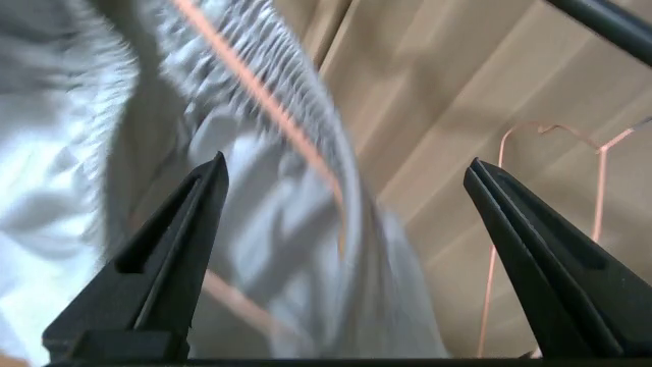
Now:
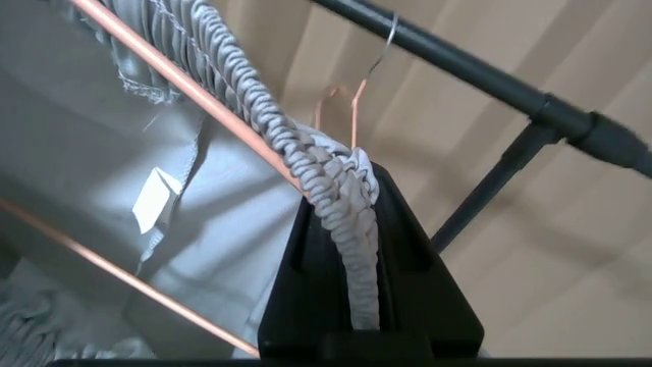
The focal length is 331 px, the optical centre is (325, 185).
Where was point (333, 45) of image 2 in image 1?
[529, 72]
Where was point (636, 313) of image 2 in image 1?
out of view
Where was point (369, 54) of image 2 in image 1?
[570, 90]
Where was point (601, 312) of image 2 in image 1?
out of view
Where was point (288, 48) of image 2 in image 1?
[474, 67]
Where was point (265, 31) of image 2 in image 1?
[455, 45]
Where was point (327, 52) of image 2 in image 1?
[518, 79]
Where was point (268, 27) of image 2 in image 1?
[460, 42]
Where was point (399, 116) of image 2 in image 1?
[583, 163]
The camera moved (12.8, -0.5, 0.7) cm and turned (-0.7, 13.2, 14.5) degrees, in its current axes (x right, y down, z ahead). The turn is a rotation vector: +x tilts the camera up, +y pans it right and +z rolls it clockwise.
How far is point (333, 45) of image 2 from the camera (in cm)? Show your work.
Match in image 1: (529, 72)
Lens distortion: small
Corrected for the turn = (529, 72) rotated by (0.7, -13.2, -14.5) degrees = (406, 44)
Disparity in x = 406 - 333 = 73 px
Pixels from centre = 406 - 325 = 81 px
Depth = (focal length × move right - pixels from centre × move ahead) / disparity = (331 × 12.8 - 81 × 0.7) / 73 = (4236.8 - 56.7) / 73 = 4180.1 / 73 = 57.3 cm
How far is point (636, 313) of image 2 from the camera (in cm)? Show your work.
Match in image 1: out of view, so can't triangulate
Depth ≈ 66.1 cm
